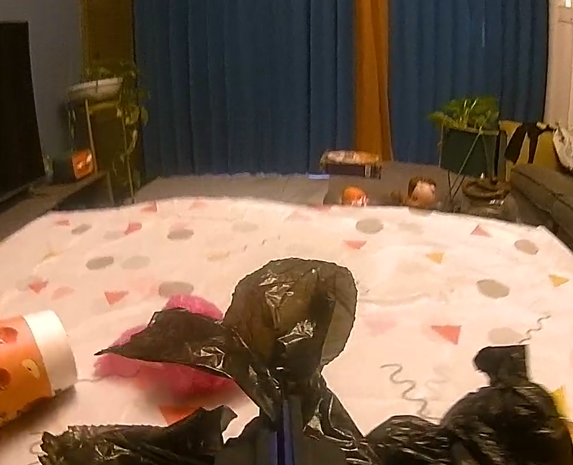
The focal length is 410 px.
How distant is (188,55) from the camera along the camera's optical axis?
9.842ft

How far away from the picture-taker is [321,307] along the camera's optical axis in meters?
0.131

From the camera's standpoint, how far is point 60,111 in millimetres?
2063

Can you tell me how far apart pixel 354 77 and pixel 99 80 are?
5.875 ft

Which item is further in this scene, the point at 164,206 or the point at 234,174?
the point at 234,174

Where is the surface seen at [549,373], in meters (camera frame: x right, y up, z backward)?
(0.190, -0.091, -0.240)

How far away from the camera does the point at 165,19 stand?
2907 mm

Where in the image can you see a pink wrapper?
(193, 381)

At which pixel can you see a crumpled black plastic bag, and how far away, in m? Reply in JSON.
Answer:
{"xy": [280, 329], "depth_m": 0.124}

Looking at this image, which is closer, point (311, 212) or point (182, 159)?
point (311, 212)

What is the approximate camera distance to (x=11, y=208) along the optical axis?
157.7cm

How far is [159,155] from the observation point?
3.302 metres

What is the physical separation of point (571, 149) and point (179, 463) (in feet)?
8.842

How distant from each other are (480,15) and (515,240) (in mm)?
3013

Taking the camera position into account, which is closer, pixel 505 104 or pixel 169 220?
pixel 169 220

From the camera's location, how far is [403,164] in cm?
204.1

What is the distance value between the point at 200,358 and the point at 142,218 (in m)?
0.450

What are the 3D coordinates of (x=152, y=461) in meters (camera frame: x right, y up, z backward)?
(-0.049, -0.082, -0.128)

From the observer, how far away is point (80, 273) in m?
0.394
